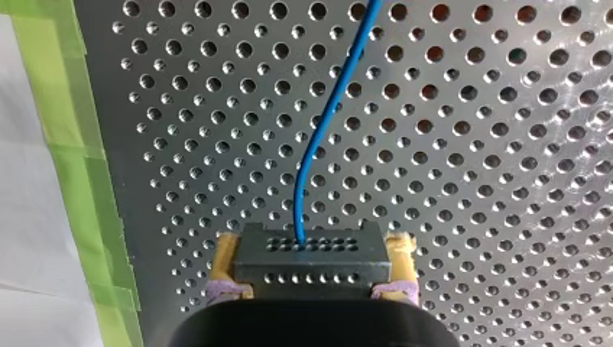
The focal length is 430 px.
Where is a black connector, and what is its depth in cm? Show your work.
Pixel: (311, 269)
Endpoints: (233, 260), (389, 260)
Span in the image = 389 - 233 = 156 px
Actual span ≈ 4.1 cm
Distance = focal length × actual span / span in the image = 430 × 4.1 / 156 = 11.3 cm
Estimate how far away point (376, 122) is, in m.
0.248
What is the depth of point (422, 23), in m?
0.217
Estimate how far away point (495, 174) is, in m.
0.255
